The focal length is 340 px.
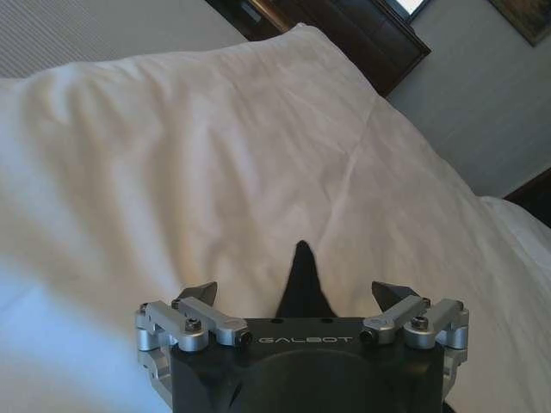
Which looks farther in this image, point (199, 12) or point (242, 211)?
point (199, 12)

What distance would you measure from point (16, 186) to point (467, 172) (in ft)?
11.950

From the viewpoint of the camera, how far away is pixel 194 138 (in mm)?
331

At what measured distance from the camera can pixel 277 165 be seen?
1.273 ft

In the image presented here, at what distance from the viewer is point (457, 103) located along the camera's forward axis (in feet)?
9.808

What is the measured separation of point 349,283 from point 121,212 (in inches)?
8.37

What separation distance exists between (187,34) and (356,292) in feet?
2.992

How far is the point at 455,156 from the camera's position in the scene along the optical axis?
3194mm

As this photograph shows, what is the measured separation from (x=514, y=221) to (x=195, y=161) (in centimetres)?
136.2

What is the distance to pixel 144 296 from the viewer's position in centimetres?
19.0

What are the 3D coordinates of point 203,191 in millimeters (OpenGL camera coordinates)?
(-63, 17, -290)

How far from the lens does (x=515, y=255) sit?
0.888m

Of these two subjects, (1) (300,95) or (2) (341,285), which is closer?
(2) (341,285)

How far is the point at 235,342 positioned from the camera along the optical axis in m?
0.122

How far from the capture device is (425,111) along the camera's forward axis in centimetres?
308.6

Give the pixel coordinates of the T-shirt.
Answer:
[302, 269]

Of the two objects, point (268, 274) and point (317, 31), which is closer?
point (268, 274)

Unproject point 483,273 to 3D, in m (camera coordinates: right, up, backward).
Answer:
(0.394, -0.118, -0.646)
